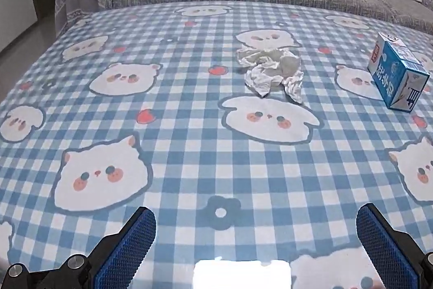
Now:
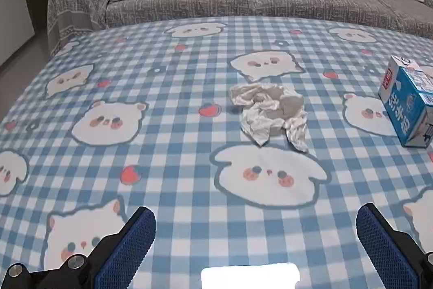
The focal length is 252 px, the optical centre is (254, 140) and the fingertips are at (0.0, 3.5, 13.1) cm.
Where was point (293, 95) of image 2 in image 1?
[291, 56]
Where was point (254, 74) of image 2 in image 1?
[257, 46]
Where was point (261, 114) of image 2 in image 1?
[263, 72]
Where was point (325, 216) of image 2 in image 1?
[318, 152]
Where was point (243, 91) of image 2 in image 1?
[247, 54]
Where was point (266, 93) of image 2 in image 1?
[268, 56]
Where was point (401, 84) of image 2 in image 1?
[386, 55]
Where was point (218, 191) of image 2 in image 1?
[224, 128]
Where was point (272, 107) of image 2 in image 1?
[273, 66]
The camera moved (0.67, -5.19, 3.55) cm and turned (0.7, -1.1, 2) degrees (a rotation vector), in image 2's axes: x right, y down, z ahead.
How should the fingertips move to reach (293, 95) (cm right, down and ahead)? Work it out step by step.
Same point in image 1: (291, 56)
Lens distortion: too large to triangulate
Depth ~ 25.3 cm
Right of the camera ~ 3.9 cm
Down from the camera ~ -4.7 cm
From the fingertips = (right, down, depth) - fingertips = (3.9, -4.7, 25.3) - (0.0, 3.5, 13.1) = (3.9, -8.2, 12.2) cm
Between the fingers? no
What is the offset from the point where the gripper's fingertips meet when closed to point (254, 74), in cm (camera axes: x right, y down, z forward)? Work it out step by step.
Same point in image 1: (257, 46)
Lens distortion: too large to triangulate
Depth ~ 34.5 cm
Right of the camera ~ 0.0 cm
Down from the camera ~ -9.3 cm
From the fingertips = (right, down, depth) - fingertips = (0.0, -9.3, 34.5) - (0.0, 3.5, 13.1) = (0.0, -12.8, 21.4) cm
Between the fingers? no
